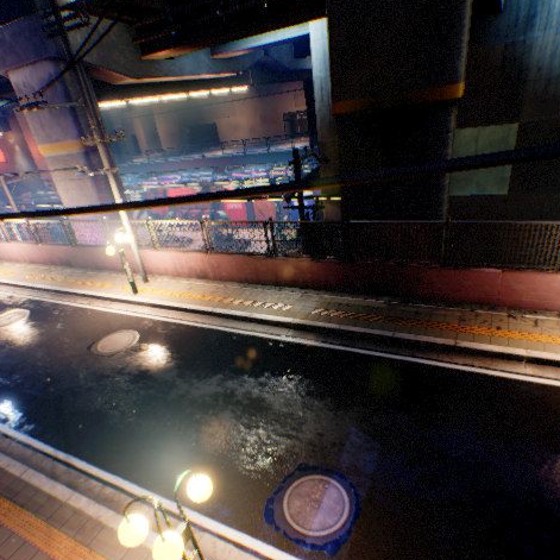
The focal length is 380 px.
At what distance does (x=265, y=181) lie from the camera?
84.0ft

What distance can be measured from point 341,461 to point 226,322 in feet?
19.7

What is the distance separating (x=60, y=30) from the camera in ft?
37.4

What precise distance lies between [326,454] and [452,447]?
2.19m

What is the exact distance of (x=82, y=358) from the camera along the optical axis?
10.7m

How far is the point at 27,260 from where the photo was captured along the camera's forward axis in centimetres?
1907

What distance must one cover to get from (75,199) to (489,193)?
19.6 metres

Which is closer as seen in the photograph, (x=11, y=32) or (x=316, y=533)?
(x=316, y=533)

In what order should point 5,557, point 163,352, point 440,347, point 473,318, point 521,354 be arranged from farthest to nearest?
point 163,352 → point 473,318 → point 440,347 → point 521,354 → point 5,557

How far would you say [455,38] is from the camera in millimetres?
9591

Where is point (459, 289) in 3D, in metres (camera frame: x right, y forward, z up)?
(4.70, 10.19, -0.30)

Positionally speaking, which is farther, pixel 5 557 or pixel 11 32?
pixel 11 32

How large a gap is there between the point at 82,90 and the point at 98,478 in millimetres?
11118

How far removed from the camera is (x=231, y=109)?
5888cm

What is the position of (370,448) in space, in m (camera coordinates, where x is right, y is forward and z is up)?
(1.63, 6.64, -3.07)

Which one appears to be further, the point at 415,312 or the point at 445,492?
the point at 415,312

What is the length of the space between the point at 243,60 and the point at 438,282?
21095mm

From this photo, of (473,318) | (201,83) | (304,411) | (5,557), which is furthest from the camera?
(201,83)

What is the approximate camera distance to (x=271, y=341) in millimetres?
10225

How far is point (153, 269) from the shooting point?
15.1 meters

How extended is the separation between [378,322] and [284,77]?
29.1 m

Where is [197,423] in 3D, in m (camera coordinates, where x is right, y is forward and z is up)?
(-1.74, 7.72, -3.06)

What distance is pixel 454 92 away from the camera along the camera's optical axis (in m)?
10.0
